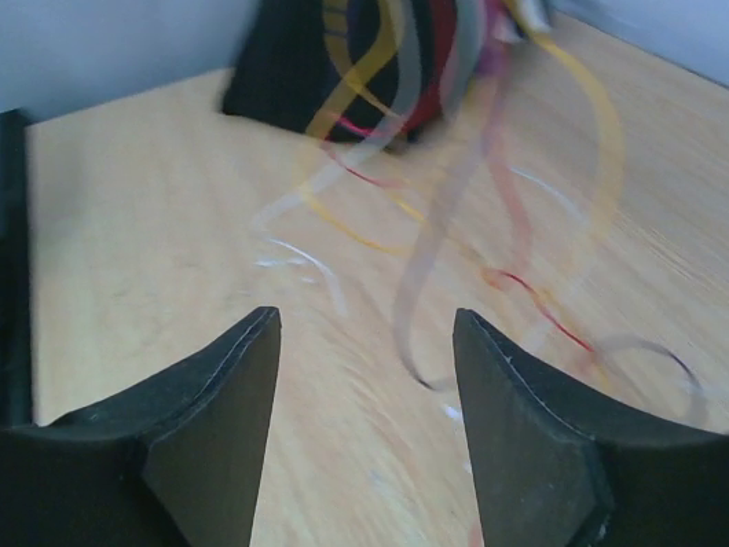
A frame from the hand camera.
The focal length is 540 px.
How far does pixel (x=542, y=439) lie from the point of view of this shot? Tell me briefly.
70 millimeters or so.
How far does pixel (x=418, y=149) lie from the point of view of this shot? Tell me briefly.
545 millimeters or so.
How far does pixel (x=231, y=157) lie from the point of view of this shot? Tell me briefly.
572 millimeters or so.
